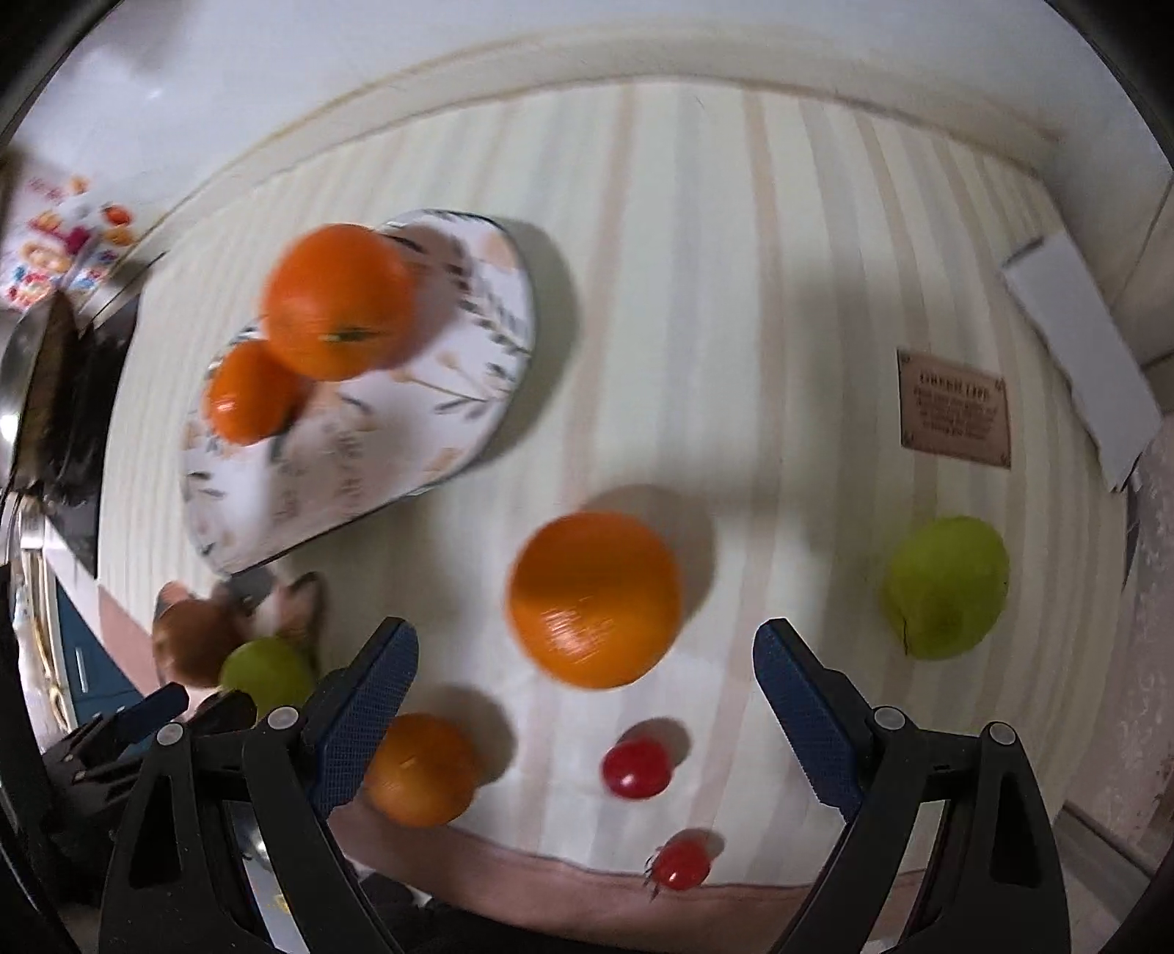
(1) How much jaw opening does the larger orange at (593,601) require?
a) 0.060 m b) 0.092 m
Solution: a
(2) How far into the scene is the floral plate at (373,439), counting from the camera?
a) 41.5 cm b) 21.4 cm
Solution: b
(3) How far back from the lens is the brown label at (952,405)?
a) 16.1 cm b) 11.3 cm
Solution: a
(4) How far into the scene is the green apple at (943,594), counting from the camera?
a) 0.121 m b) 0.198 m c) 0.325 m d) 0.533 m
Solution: a
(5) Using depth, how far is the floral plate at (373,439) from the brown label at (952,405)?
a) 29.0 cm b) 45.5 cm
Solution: a
